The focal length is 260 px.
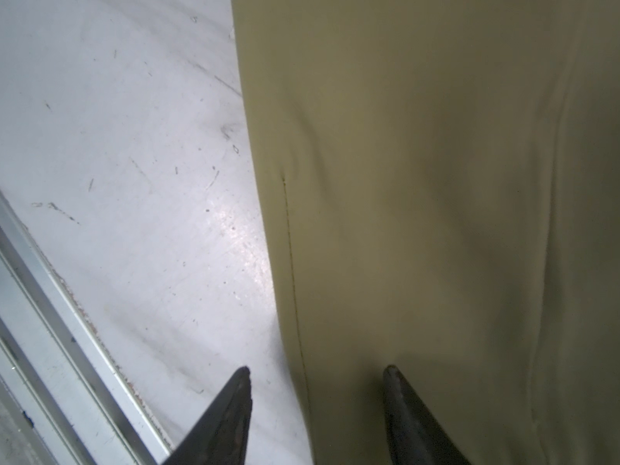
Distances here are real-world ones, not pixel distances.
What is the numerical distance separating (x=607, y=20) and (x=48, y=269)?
24.7 centimetres

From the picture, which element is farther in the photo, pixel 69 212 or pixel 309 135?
pixel 69 212

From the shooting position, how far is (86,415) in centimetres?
13.1

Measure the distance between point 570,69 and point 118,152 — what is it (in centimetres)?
18.4

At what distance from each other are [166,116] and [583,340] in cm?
18.5

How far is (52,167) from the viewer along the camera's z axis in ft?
0.406

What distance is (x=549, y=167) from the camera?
9.4 cm

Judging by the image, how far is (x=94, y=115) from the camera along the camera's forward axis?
0.119 meters

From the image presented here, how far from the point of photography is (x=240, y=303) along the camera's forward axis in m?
0.114

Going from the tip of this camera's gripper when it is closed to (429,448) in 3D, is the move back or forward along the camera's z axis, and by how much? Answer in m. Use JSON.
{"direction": "back", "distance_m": 0.035}

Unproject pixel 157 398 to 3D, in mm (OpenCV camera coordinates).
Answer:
(-71, 73, 124)

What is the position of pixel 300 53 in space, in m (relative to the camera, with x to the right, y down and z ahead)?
(-0.004, -0.066, 0.103)

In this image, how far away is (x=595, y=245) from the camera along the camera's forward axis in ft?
0.302

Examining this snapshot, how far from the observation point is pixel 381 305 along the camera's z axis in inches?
3.95

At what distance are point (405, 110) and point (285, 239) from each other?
6.6 cm

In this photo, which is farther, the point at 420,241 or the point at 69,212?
the point at 69,212

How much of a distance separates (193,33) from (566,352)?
0.190 meters

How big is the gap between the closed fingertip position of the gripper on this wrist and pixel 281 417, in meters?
0.036

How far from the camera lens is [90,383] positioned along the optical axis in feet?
0.425

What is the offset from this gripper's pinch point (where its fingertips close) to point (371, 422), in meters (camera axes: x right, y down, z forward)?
(0.021, 0.019, 0.007)

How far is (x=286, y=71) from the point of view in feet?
0.342

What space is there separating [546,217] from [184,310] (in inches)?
5.97

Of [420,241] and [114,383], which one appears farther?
[114,383]

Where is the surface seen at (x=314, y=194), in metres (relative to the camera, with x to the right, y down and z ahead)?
(0.002, -0.014, 0.104)

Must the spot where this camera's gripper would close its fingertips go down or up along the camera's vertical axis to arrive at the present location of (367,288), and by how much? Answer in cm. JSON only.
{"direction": "up", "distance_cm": 3.0}
